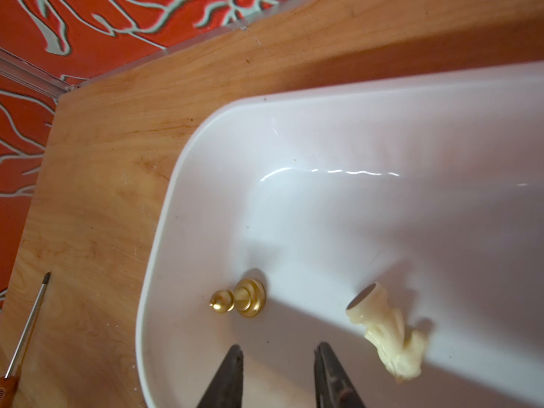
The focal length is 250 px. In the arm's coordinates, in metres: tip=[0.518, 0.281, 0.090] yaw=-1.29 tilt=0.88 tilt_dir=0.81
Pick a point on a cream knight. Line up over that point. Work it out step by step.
Cream knight: at (389, 333)
Where the gripper would land: (338, 332)
Gap right in the picture: about 0.031 m
Gap up in the picture: about 0.004 m
Picture right, in the arm's axes = (cos(yaw), sin(yaw)) = (cos(-1.29), sin(-1.29)) = (0.277, -0.961)
Picture up, in the arm's axes = (-sin(yaw), cos(yaw)) = (0.961, 0.277)
Move = gap right * picture right + gap up * picture up = 0.031 * (0.277, -0.961) + 0.004 * (0.961, 0.277) = (0.012, -0.029) m
Goal = tip + move = (0.518, 0.281) + (0.012, -0.029) = (0.530, 0.252) m
Length of the move = sqrt(0.012^2 + (-0.029)^2) = 0.031 m
Lined up to begin with (within 0.02 m)? 0.031 >= 0.02, so no
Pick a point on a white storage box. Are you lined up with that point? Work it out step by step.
White storage box: at (163, 214)
Where the gripper would land: (338, 332)
Gap right in the picture: about -0.084 m
Gap up in the picture: about 0.064 m
Picture right, in the arm's axes = (cos(yaw), sin(yaw)) = (cos(-1.29), sin(-1.29)) = (0.277, -0.961)
Picture up, in the arm's axes = (-sin(yaw), cos(yaw)) = (0.961, 0.277)
Move = gap right * picture right + gap up * picture up = -0.084 * (0.277, -0.961) + 0.064 * (0.961, 0.277) = (0.038, 0.098) m
Goal = tip + move = (0.518, 0.281) + (0.038, 0.098) = (0.556, 0.379) m
Length of the move = sqrt(0.038^2 + 0.098^2) = 0.105 m
Lined up (within 0.02 m)? 0.105 >= 0.02, so no
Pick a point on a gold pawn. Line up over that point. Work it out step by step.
Gold pawn: at (238, 303)
Where the gripper would land: (338, 332)
Gap right in the picture: about -0.062 m
Gap up in the picture: about 0.015 m
Picture right, in the arm's axes = (cos(yaw), sin(yaw)) = (cos(-1.29), sin(-1.29)) = (0.277, -0.961)
Picture up, in the arm's axes = (-sin(yaw), cos(yaw)) = (0.961, 0.277)
Move = gap right * picture right + gap up * picture up = -0.062 * (0.277, -0.961) + 0.015 * (0.961, 0.277) = (-0.003, 0.064) m
Goal = tip + move = (0.518, 0.281) + (-0.003, 0.064) = (0.515, 0.345) m
Length of the move = sqrt((-0.003)^2 + 0.064^2) = 0.064 m
Lined up to begin with (within 0.02 m)? 0.064 >= 0.02, so no
